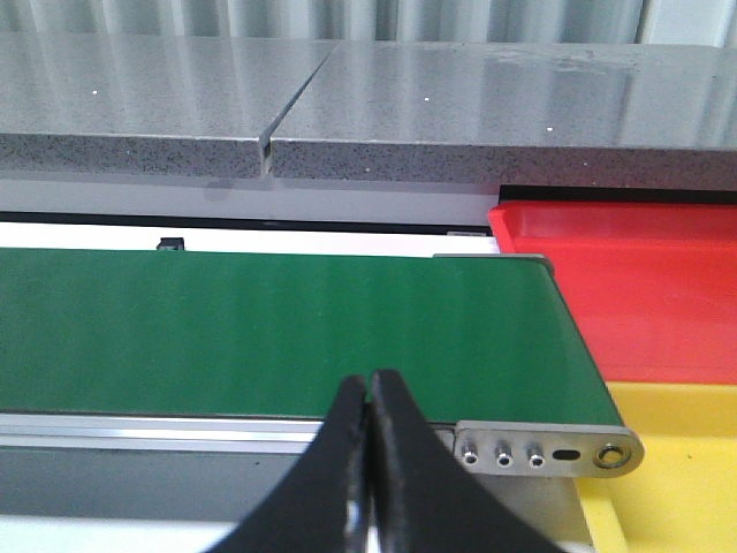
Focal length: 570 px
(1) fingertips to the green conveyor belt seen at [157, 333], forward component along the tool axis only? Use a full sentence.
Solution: The approach depth from the fingertips to the green conveyor belt seen at [157, 333] is about 175 mm.
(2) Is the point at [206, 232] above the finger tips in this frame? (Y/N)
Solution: Y.
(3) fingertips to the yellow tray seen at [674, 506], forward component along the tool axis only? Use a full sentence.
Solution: The approach depth from the fingertips to the yellow tray seen at [674, 506] is about 133 mm.
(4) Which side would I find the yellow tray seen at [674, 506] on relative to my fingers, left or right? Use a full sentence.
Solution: Relative to the end effector, the yellow tray seen at [674, 506] falls on the right.
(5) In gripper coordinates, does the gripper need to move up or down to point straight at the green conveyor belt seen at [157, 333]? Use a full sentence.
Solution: For pointing at the green conveyor belt seen at [157, 333], the required vertical shift in the end effector's frame is down.
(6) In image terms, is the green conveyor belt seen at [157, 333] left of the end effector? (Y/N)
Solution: Y
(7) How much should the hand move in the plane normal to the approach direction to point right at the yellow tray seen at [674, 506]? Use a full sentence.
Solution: The in-plane displacement from the gripper axis to the yellow tray seen at [674, 506] amounts to 154 mm right and 148 mm down.
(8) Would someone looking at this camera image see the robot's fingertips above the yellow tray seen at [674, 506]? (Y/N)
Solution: Y.
